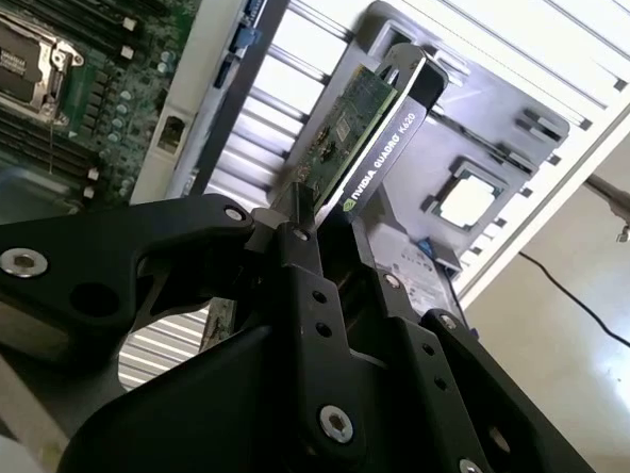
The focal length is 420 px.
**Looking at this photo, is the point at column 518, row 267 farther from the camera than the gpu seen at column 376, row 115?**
Yes.

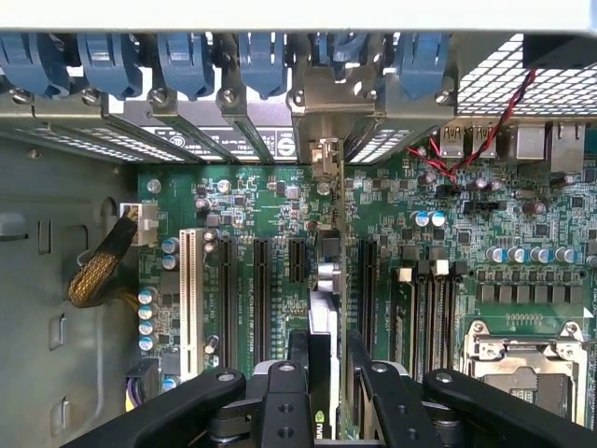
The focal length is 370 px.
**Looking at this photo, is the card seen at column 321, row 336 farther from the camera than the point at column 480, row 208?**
No.

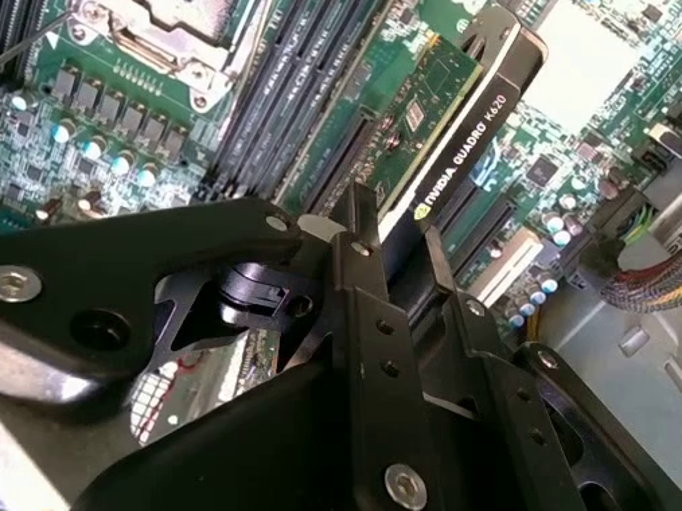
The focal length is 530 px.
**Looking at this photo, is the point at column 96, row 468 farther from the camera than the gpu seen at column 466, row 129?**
No.

